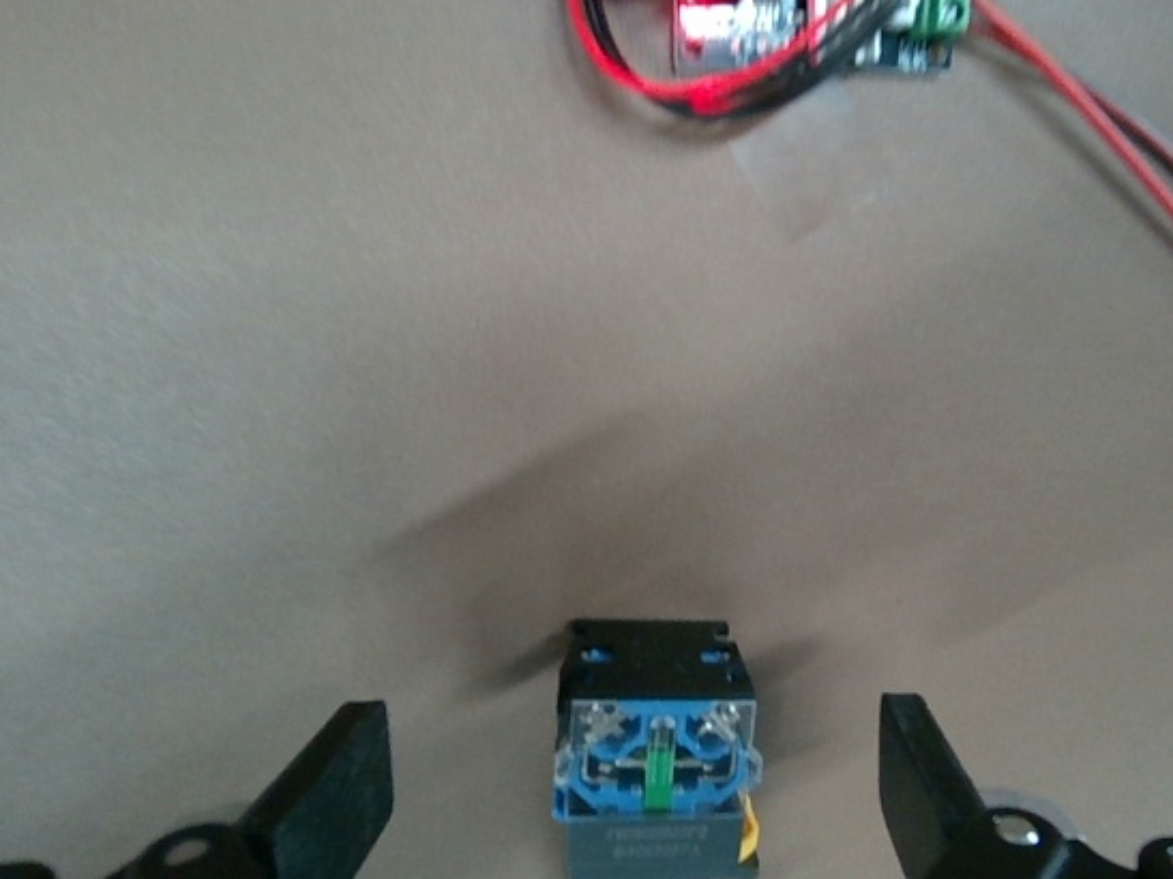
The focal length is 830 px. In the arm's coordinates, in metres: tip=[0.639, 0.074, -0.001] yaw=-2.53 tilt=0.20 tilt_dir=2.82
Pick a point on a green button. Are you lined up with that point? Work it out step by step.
Green button: at (655, 777)
Spot straight below the gripper: (640, 715)
Error right in the image ≈ 0.001 m
Error up in the image ≈ 0.000 m
Image right, in the arm's axes = (cos(yaw), sin(yaw)) = (cos(-2.53), sin(-2.53)) = (-0.819, -0.574)
Image up, in the arm's axes = (-sin(yaw), cos(yaw)) = (0.574, -0.819)
Move = error right × image right + error up × image up = 0.001 × (-0.819, -0.574) + 0.000 × (0.574, -0.819) = (-0.001, -0.001) m
New position = tip + move = (0.639, 0.074) + (-0.001, -0.001) = (0.638, 0.073) m
Length of the move = √((-0.001)² + (-0.001)²) = 0.001 m
Lined up (within 0.02 m)? 0.001 < 0.02, so yes
